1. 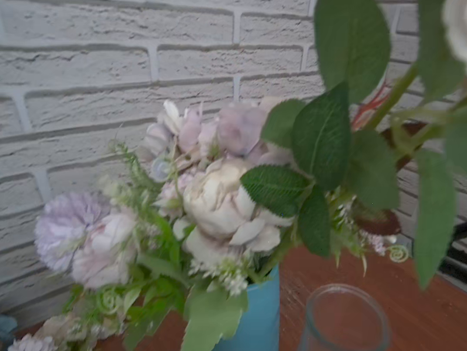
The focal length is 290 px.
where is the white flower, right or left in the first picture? left
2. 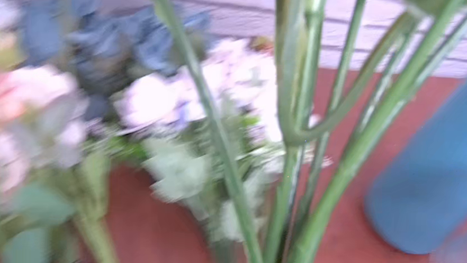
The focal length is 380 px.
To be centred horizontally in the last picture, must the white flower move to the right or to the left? right
